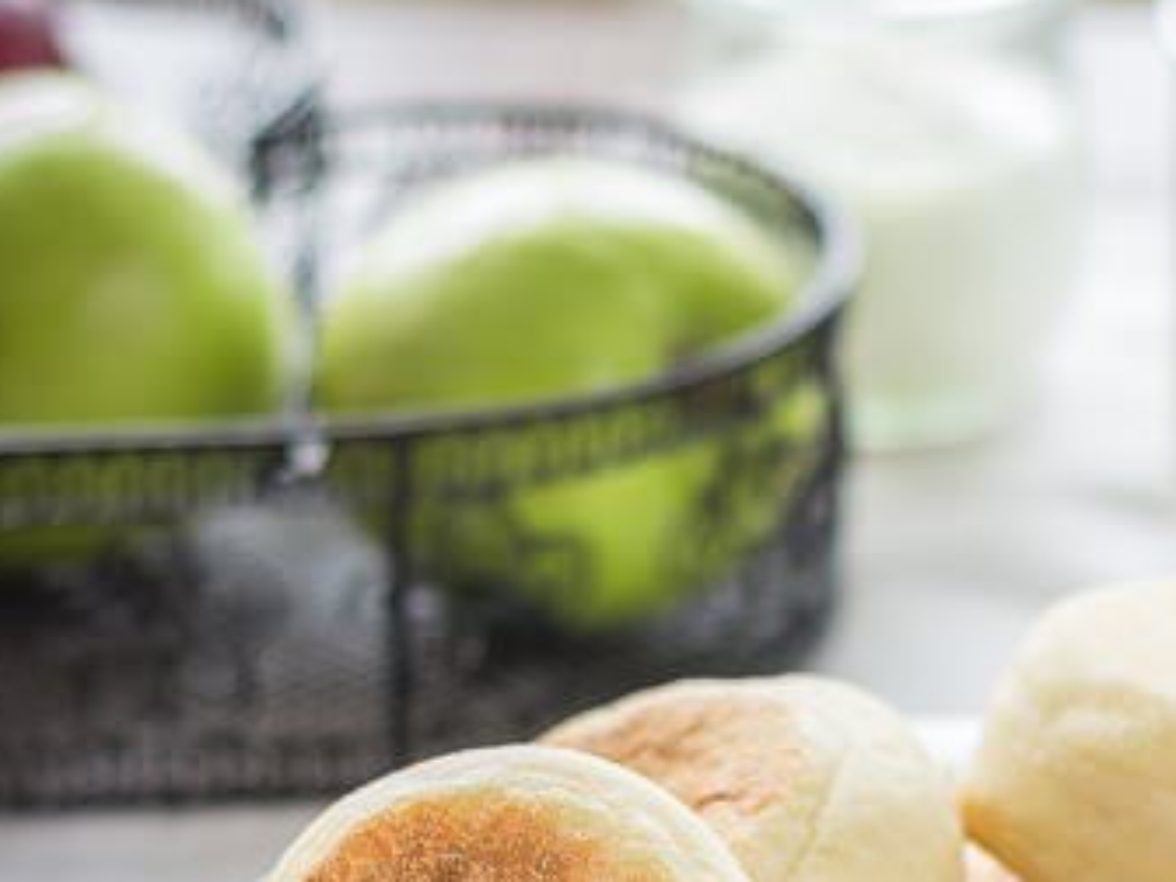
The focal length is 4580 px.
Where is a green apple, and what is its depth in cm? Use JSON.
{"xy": [558, 337], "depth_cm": 71.9}
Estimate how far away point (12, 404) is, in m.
0.726
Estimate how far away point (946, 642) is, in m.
0.762
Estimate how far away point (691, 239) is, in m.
0.732
